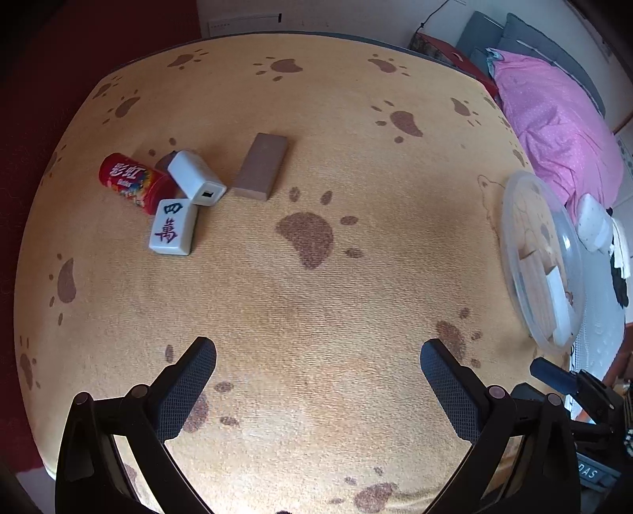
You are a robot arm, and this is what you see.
Need to know how much deeper the spot at pixel column 346, row 80 is than the spot at pixel column 349, row 199. [cm] Leave out the unit.
=> 4.0
Distance of the spot at pixel column 341, row 372 from the lens (cm)? Leave out the unit.
=> 16.0
Not the pixel distance, the real one: how far is the spot at pixel column 143, row 238 from the spot at pixel column 341, row 372 (cm)? Leave out the unit.
=> 18.7
Is the camera more than 7 cm away from the spot at pixel column 237, row 419? (Y/N)
=> Y
Please estimate how far the spot at pixel column 346, row 80 lies from the spot at pixel column 237, row 419. [cm] Leave out the unit.
=> 36.0
what depth is the spot at pixel column 266, row 184 at
[cm] Leave out the unit.
=> 16.9
